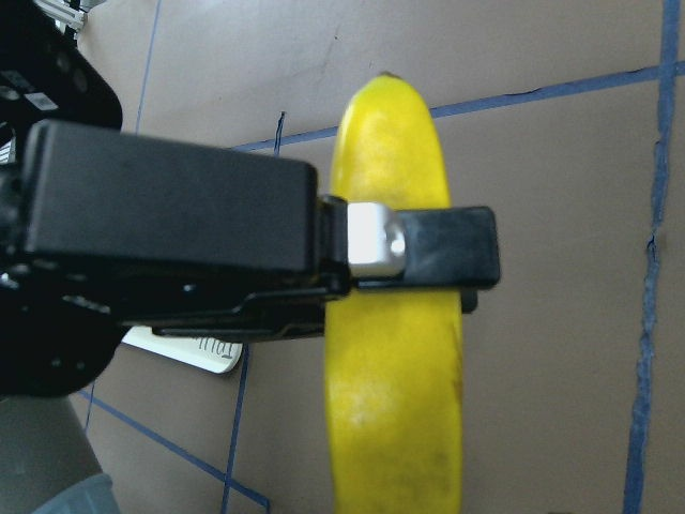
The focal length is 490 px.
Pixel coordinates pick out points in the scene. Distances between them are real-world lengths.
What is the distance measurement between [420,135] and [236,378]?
50.0cm

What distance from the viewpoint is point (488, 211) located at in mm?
108

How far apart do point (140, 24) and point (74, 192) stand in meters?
1.013

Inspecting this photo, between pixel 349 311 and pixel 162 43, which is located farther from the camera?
pixel 162 43

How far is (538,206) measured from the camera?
0.369 m

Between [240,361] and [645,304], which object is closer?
[645,304]

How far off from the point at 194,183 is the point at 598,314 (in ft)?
1.045

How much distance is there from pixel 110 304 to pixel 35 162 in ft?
0.143

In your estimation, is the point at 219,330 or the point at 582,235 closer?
the point at 219,330

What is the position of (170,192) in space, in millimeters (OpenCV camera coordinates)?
(-29, -11, 83)

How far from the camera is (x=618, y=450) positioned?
31.1cm

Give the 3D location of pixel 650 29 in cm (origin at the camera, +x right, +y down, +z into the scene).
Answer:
(20.8, -15.4, 33.5)

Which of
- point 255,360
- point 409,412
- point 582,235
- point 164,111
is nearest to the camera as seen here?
point 409,412

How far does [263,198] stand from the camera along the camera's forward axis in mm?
88

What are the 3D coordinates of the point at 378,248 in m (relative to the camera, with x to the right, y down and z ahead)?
(0.007, -0.001, 0.103)

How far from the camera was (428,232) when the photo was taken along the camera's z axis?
108 millimetres

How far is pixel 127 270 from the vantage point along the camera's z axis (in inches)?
3.28

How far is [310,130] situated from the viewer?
1.826 feet

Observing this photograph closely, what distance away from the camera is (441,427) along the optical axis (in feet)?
0.380

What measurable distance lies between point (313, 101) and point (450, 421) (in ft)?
1.636

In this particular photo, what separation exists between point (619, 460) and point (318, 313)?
28.0 centimetres

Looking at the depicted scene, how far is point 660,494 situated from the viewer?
29.3 centimetres

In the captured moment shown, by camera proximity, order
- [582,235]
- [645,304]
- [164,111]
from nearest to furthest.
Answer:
[645,304]
[582,235]
[164,111]
